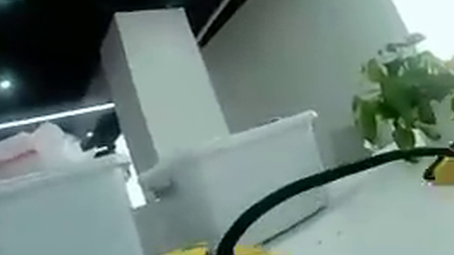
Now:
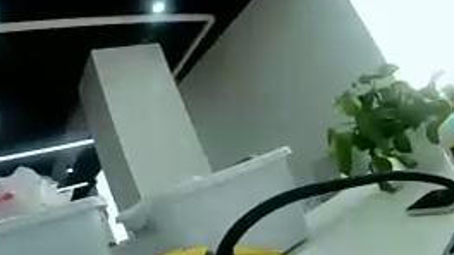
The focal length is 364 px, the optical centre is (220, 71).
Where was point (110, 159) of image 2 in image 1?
[131, 123]
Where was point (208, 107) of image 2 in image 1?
[232, 73]
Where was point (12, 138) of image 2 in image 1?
[33, 102]
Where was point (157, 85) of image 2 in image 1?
[180, 49]
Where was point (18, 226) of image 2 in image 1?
[39, 183]
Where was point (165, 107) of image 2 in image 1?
[188, 71]
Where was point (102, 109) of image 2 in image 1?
[124, 73]
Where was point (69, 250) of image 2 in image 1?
[90, 209]
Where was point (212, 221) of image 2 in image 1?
[233, 181]
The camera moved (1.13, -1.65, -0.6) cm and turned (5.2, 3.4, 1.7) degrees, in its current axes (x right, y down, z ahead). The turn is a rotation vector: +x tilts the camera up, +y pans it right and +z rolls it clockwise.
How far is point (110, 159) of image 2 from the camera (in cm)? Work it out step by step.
In image 1: (131, 123)
Lens distortion: too large to triangulate
Estimated depth ≈ 306.3 cm
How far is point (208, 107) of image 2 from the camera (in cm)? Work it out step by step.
In image 1: (232, 73)
Lens distortion: small
Without the rotation = (232, 73) rotated by (-5.2, -3.4, -1.7) degrees = (211, 106)
Shift in x = 211 - 208 = 3 px, too small to triangulate
Estimated depth ≈ 443.4 cm
